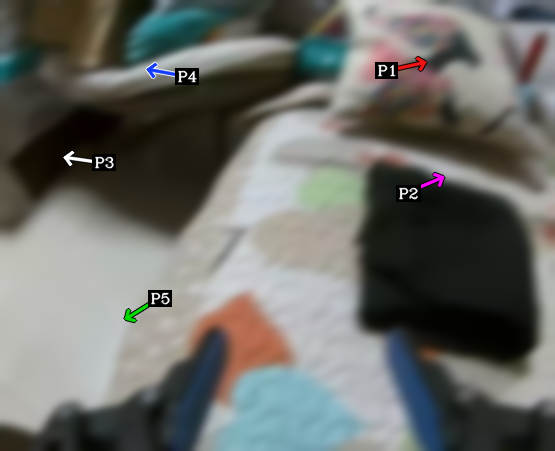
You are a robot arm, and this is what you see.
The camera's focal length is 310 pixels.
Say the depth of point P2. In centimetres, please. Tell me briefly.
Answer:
The scene depth at point P2 is 40.9 cm.
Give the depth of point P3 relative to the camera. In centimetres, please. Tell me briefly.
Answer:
Point P3 appears at a camera distance of 91.7 cm.
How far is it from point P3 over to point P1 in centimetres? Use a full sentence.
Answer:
The segment joining point P3 and point P1 has a length of 113.3 cm.
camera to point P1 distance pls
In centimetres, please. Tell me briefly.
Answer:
Point P1 appears at a camera distance of 39.5 cm.
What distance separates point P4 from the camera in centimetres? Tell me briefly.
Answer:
Measured from the camera, point P4 is 52.0 cm away.
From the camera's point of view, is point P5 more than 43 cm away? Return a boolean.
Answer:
true
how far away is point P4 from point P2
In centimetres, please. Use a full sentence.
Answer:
A string stretched from point P2 to point P4 would measure 56.9 cm.
